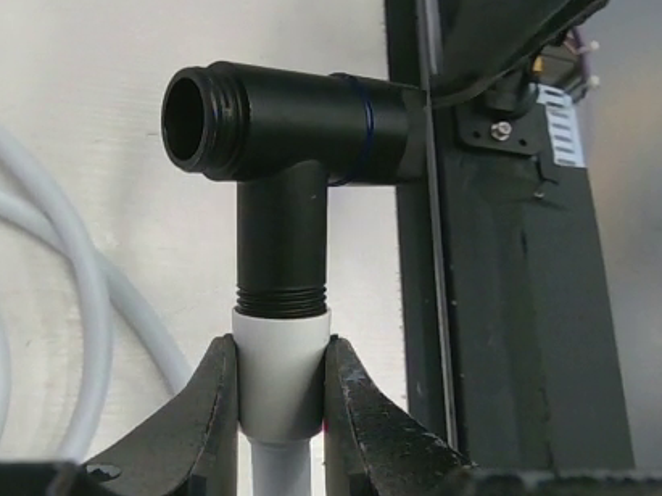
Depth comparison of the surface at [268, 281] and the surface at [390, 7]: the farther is the surface at [390, 7].
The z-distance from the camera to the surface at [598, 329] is forty-six centimetres.
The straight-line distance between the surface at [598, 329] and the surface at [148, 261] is thirty-two centimetres.
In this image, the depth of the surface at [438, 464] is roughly eight centimetres.
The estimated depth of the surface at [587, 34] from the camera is fifty-eight centimetres.
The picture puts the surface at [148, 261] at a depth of thirty-seven centimetres.
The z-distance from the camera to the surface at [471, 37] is eighteen centimetres.
